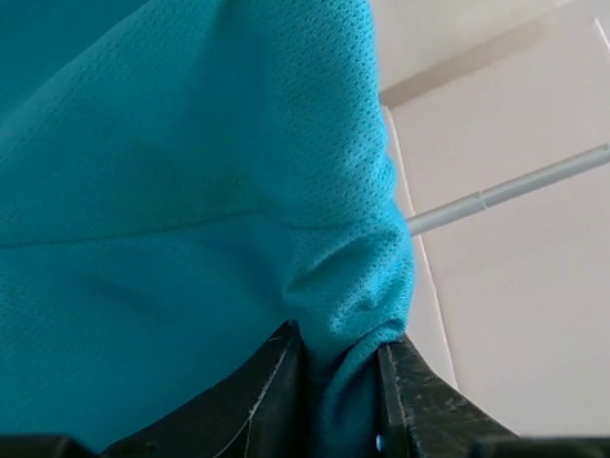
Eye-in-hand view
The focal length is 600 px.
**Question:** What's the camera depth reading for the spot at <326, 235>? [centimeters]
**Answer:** Roughly 12.5 cm.

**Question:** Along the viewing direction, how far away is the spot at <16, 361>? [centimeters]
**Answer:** Roughly 15.7 cm.

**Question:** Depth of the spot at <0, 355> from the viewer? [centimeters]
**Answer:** Roughly 15.6 cm.

